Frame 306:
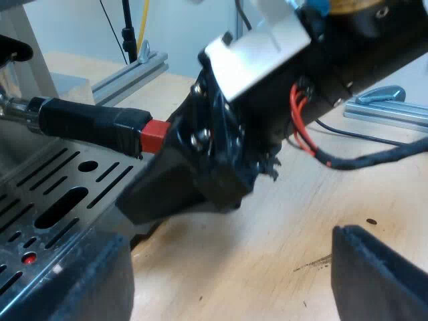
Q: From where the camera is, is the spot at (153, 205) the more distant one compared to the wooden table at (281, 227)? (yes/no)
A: No.
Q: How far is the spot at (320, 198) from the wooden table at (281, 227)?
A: Approx. 0.065 m.
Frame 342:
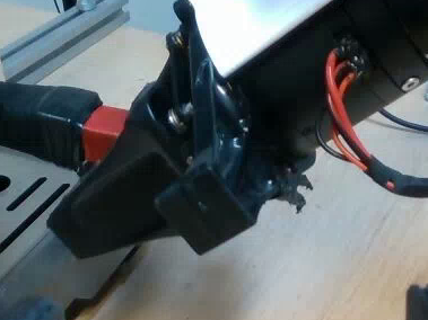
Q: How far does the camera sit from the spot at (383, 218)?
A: Approx. 0.454 m.
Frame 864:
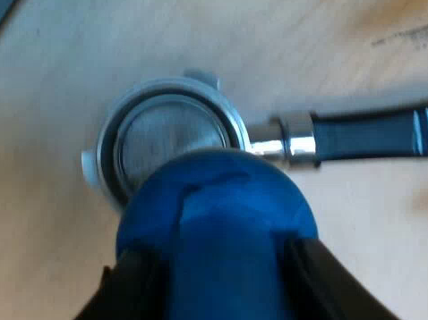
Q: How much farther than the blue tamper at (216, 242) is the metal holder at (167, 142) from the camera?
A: Approx. 0.124 m.
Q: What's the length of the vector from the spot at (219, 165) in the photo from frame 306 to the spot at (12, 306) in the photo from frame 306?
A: Approx. 0.189 m.
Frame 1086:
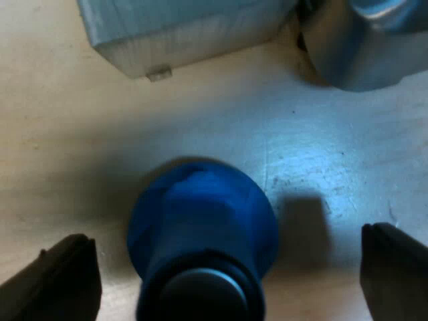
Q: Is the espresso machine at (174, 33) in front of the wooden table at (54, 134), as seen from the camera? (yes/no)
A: Yes.
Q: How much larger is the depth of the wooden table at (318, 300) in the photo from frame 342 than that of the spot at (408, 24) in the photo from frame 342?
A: Approx. 0.182 m.
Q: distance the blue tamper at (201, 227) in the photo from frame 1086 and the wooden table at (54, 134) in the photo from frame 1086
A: Approx. 0.079 m.
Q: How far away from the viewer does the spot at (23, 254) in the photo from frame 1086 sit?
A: Approx. 0.146 m.
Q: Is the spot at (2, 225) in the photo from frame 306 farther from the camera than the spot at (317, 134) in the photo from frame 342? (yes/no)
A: Yes.
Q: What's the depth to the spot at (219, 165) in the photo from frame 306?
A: Approx. 0.174 m.
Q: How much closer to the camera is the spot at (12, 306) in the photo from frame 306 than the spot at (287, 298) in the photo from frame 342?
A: 0.124 m.
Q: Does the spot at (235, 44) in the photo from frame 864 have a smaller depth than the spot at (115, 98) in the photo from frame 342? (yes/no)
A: Yes.
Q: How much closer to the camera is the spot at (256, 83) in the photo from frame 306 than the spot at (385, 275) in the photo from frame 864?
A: 0.047 m.
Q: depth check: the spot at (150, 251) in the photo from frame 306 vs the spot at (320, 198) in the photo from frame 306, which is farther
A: The spot at (320, 198) in the photo from frame 306.
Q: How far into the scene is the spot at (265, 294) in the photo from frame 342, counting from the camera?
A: Approx. 0.395 m.
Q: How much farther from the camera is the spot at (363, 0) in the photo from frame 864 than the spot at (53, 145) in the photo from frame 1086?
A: 0.116 m.
